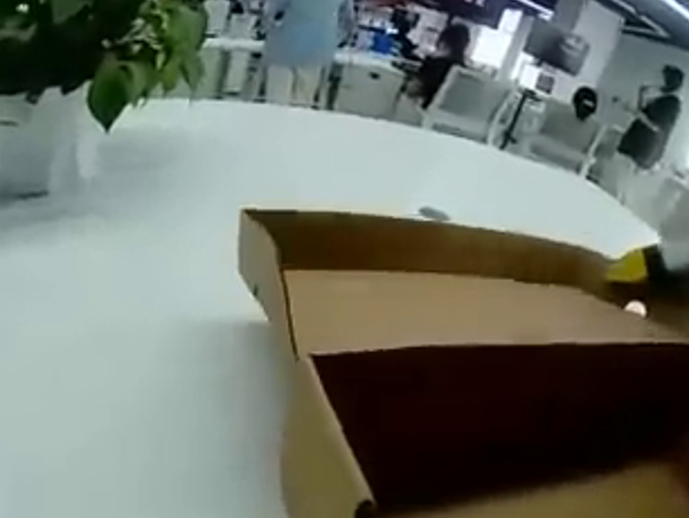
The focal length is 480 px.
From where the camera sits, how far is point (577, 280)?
35.4 cm

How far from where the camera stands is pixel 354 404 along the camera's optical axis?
17.0 centimetres

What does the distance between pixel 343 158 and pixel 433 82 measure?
2.134 m

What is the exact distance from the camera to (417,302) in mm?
255

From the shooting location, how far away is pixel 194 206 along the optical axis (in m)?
0.484

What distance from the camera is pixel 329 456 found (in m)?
0.121

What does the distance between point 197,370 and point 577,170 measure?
3417 mm

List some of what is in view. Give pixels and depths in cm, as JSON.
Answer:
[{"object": "lid", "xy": [428, 253], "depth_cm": 31.6}]

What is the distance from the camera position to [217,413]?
0.247 meters

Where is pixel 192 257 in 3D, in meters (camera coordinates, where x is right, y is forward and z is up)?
(-0.128, 0.391, 0.007)

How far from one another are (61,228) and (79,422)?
0.259 meters

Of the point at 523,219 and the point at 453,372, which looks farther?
the point at 523,219

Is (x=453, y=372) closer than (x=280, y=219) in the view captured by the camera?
Yes

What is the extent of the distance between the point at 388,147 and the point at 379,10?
5593mm

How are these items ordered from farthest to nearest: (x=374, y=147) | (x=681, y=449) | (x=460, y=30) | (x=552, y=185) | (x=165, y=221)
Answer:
(x=460, y=30), (x=552, y=185), (x=374, y=147), (x=165, y=221), (x=681, y=449)

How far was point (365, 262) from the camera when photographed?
299 millimetres

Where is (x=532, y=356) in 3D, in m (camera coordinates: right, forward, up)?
(0.080, 0.187, -0.040)

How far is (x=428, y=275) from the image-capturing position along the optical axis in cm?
31.2
